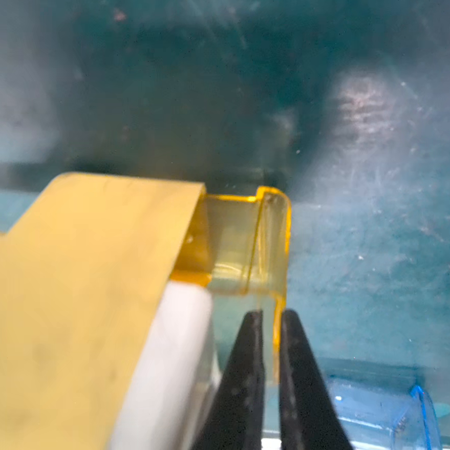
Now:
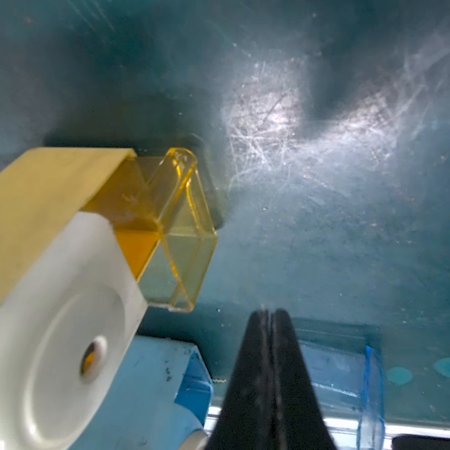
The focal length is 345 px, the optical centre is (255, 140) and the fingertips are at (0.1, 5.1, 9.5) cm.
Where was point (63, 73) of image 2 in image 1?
[148, 88]
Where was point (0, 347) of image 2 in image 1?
out of view
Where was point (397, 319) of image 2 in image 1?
out of view
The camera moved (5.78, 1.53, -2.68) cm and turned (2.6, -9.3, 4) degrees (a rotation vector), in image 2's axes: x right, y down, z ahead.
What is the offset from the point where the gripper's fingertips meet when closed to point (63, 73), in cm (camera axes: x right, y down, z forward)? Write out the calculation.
In image 1: (148, 88)
Lens distortion: small
With the camera's turn undone = (148, 88) rotated by (-2.6, 9.3, -4) degrees = (205, 111)
Parallax in x = 205 - 63 = 142 px
Pixels from centre = 205 - 255 = -50 px
Depth = (focal length * move right - pixels from centre * move ahead) / parallax = (345 * 5.78 - (-50) * (-2.68)) / 142 = (1994.1 - 134) / 142 = 1860.1 / 142 = 13.1 cm
Right of the camera ~ -7.3 cm
Down from the camera ~ -2.3 cm
From the fingertips = (right, down, depth) - fingertips = (-7.3, -2.3, 13.1) - (0.1, 5.1, 9.5) = (-7.4, -7.4, 3.6) cm
If I closed now, would that point be between the fingertips? no
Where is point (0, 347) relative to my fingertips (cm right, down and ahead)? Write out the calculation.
In image 1: out of view, so can't triangulate
Depth by eye ~ 7.6 cm
Right of the camera ~ -5.7 cm
Down from the camera ~ 4.3 cm
From the fingertips = (right, down, depth) - fingertips = (-5.7, 4.3, 7.6) - (0.1, 5.1, 9.5) = (-5.8, -0.8, -1.9) cm
If I closed now, would that point be between the fingertips? no
